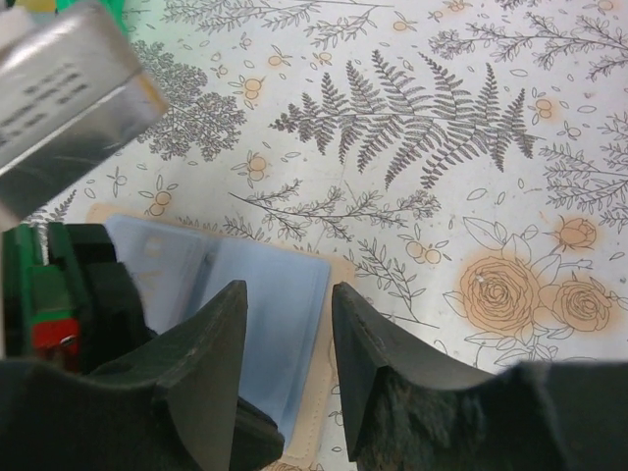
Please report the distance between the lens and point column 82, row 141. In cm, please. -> Somewhere near 8.1 cm.
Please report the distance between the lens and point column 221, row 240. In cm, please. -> Somewhere near 23.5 cm.
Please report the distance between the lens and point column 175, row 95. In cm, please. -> Somewhere near 27.9 cm.
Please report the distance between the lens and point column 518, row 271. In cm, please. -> Somewhere near 23.0 cm.
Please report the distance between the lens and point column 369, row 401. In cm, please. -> Somewhere near 7.7 cm.
